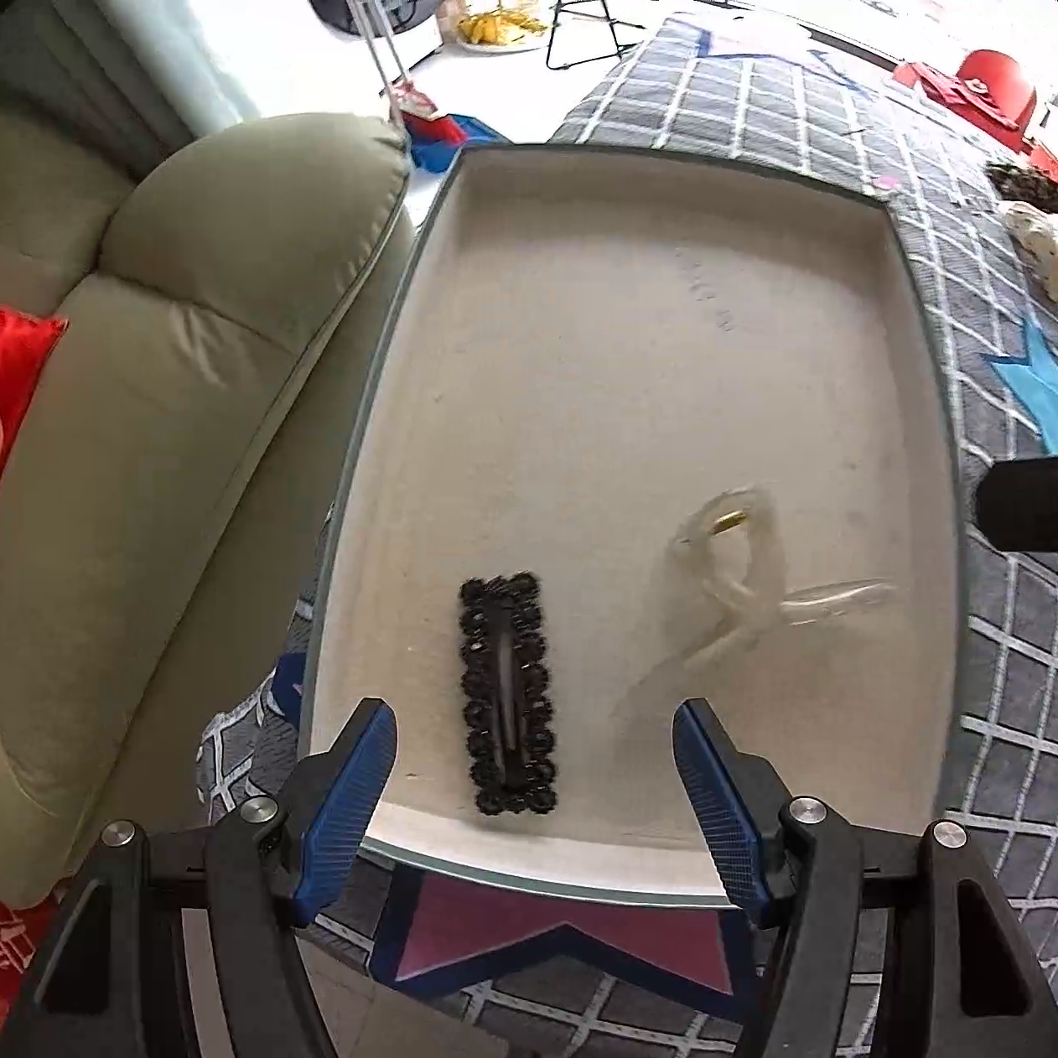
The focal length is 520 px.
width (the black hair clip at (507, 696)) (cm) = 2.8
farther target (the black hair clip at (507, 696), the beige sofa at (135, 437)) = beige sofa
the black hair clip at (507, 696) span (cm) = 8.0
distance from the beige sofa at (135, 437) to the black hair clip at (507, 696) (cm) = 38.5
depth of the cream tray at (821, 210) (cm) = 17.5
